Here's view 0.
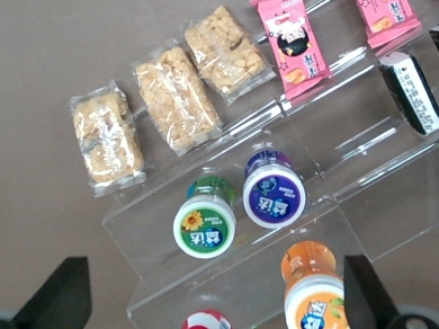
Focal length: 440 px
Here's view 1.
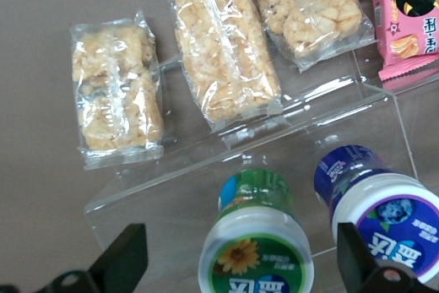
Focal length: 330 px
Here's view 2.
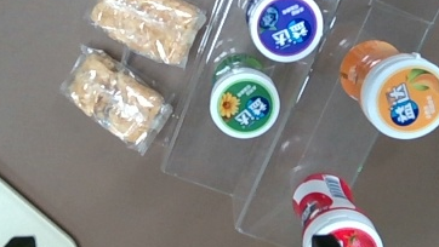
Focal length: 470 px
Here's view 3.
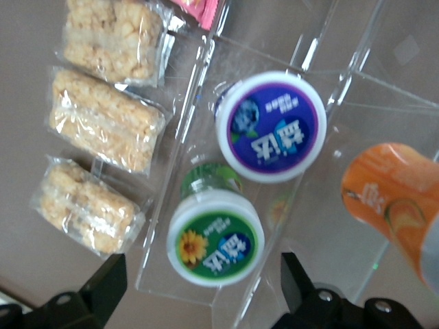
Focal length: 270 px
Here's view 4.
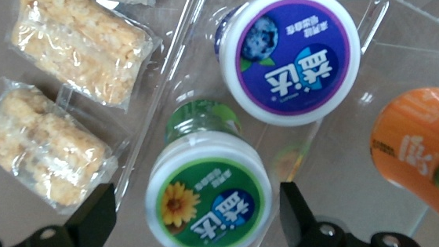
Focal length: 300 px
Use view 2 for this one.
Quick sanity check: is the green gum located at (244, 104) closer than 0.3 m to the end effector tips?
Yes.
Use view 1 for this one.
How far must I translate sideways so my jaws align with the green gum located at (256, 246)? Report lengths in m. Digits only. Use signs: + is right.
0.006
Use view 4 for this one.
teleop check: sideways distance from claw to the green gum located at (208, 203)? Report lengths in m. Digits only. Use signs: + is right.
0.005
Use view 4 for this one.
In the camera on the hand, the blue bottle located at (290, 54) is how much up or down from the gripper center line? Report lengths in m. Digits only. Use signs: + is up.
0.069
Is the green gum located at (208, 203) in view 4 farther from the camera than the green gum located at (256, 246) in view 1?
No.
